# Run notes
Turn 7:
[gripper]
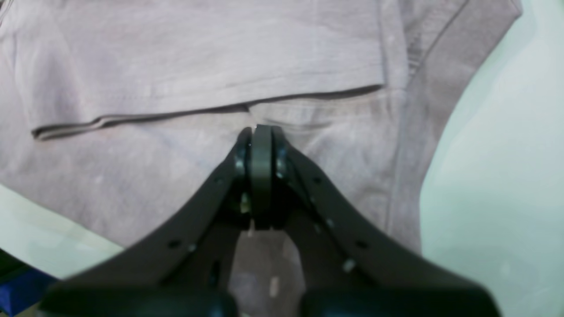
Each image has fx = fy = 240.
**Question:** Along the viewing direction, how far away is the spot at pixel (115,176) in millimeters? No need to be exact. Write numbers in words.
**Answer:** One hundred thirty-seven millimetres

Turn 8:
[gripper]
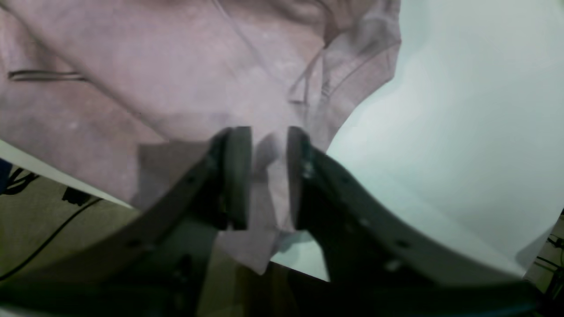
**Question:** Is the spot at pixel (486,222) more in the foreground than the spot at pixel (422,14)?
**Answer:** No

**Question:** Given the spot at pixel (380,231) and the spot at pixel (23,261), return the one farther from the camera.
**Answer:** The spot at pixel (23,261)

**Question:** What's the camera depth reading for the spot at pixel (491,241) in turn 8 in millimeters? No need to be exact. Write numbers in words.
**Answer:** Two hundred seventy-two millimetres

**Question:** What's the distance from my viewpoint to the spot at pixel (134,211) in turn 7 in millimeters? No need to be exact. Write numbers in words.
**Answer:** One hundred thirty-six millimetres

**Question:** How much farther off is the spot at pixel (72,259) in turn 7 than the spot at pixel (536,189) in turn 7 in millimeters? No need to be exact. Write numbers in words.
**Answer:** Twenty-five millimetres

